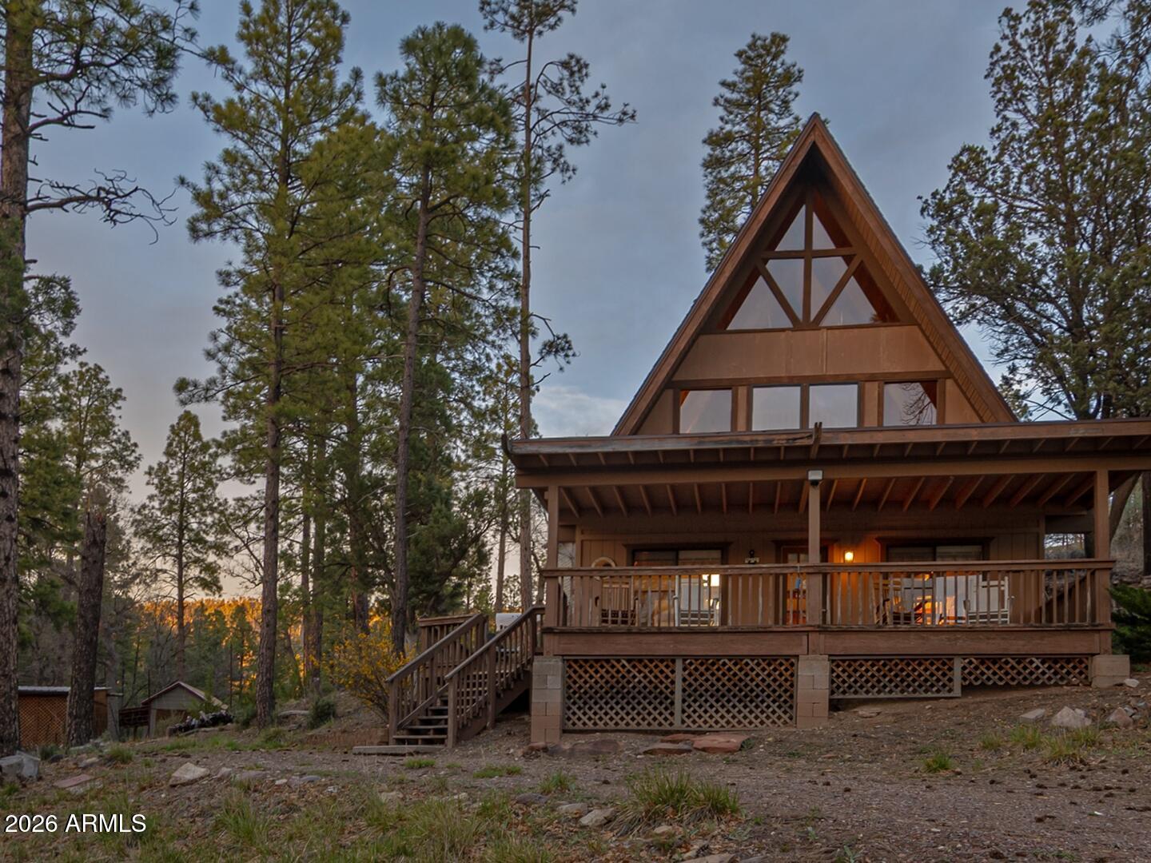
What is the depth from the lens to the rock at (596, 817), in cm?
670.0
